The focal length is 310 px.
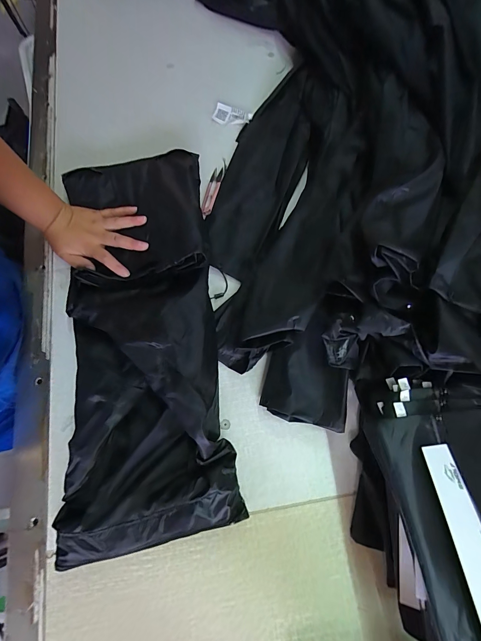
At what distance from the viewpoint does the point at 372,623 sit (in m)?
0.369

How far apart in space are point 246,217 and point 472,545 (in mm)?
505

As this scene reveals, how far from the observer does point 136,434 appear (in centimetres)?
41.9

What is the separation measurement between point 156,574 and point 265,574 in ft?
0.444

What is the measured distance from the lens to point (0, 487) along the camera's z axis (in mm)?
828

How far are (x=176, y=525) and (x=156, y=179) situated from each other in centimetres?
49.0

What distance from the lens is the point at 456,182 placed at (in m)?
0.435

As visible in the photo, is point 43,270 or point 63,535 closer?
point 63,535

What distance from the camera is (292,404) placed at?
402mm

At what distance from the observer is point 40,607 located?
0.375 meters

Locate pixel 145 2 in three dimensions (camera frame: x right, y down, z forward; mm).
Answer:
(-218, -733, 705)

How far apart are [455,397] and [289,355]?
20.2 cm

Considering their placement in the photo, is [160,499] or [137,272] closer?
[160,499]

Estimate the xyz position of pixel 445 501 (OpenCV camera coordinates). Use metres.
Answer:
(0.205, 0.181, 0.306)

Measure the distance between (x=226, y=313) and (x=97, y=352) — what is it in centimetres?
19.2

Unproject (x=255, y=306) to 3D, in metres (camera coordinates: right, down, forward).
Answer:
(0.023, -0.021, 0.466)

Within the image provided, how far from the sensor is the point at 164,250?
47.0 centimetres

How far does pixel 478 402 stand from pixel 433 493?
0.132 meters

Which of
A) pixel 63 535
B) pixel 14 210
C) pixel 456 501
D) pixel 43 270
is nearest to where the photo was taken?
pixel 456 501

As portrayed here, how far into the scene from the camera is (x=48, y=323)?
47.9 cm

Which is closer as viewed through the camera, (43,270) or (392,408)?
(392,408)

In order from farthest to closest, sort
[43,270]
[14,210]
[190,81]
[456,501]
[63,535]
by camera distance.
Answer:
[190,81] → [43,270] → [14,210] → [63,535] → [456,501]

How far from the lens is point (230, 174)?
0.570m
